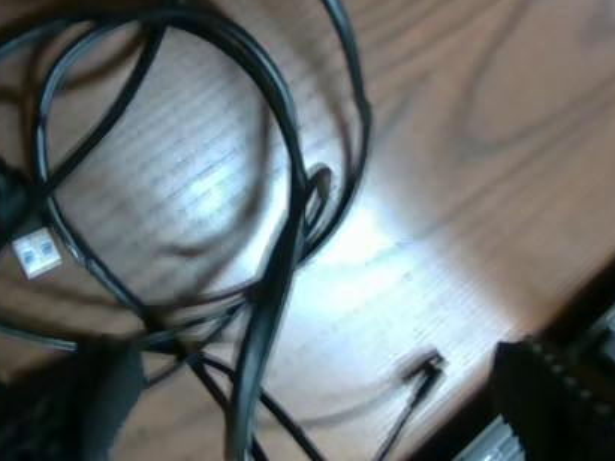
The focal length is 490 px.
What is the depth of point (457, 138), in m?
0.231
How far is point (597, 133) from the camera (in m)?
0.272
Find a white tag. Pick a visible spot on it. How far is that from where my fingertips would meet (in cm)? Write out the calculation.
Where the fingertips would meet: at (316, 364), depth ≈ 9.5 cm
White tag: at (36, 250), depth ≈ 16.7 cm
Forward = object depth − fingertip depth = 16.7 − 9.5 = 7.2 cm
Right of the fingertips ≈ -9.7 cm
Down from the fingertips ≈ -1.4 cm
Distance = √(forward² + right² + down²) = √(7.2² + (-9.7)² + (-1.4)²) = 12.2 cm
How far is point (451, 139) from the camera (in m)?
0.229
